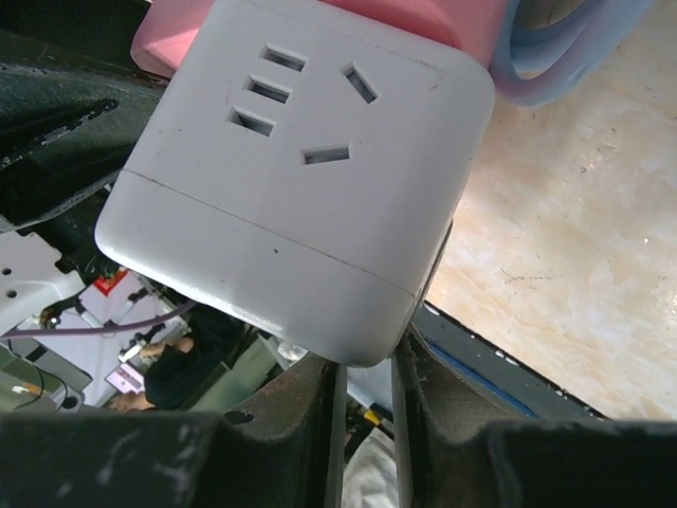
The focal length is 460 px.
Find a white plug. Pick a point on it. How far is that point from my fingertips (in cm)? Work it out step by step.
Where the fingertips would meet: pixel (372, 320), depth ≈ 14.9 cm
White plug: pixel (279, 209), depth ≈ 8.5 cm
Ahead = object depth - fingertip depth = 8.5 - 14.9 = -6.4 cm
Right of the fingertips ≈ -1.6 cm
Down from the fingertips ≈ -2.9 cm
Total distance = sqrt(ahead^2 + right^2 + down^2) = sqrt((-6.4)^2 + (-1.6)^2 + (-2.9)^2) = 7.2 cm
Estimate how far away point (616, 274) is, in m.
0.192
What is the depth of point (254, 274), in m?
0.084
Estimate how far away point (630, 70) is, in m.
0.128
